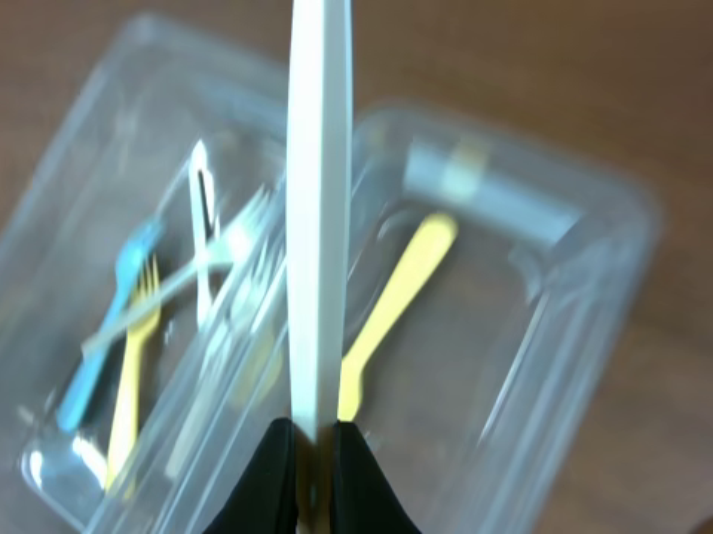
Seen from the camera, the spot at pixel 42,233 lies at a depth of 343 millimeters.
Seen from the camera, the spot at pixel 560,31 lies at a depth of 319 millimeters.
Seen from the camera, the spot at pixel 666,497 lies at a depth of 268 millimeters.
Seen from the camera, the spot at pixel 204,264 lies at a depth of 320 millimeters.
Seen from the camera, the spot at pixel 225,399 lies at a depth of 305 millimeters.
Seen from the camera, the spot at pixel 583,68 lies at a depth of 313 millimeters.
